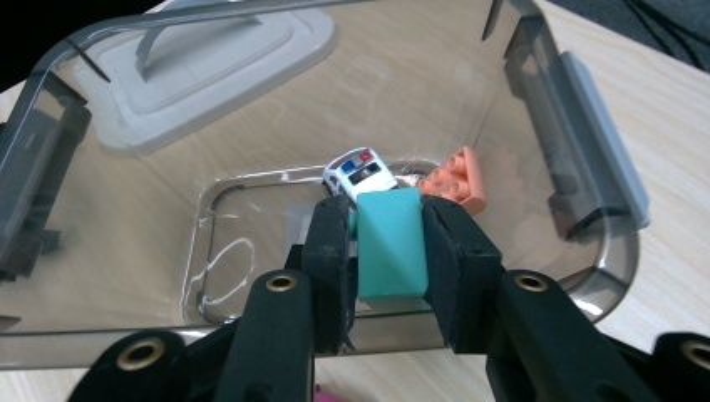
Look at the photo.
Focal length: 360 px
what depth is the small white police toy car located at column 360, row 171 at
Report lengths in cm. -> approx. 22.9cm
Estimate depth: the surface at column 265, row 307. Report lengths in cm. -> approx. 6.4cm
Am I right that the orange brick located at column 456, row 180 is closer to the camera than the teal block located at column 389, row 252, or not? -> no
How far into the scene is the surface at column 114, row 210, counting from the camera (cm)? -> approx. 23.0cm
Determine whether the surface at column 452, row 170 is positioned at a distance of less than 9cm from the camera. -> no
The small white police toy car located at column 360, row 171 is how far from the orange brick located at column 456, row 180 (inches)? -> approx. 2.3in
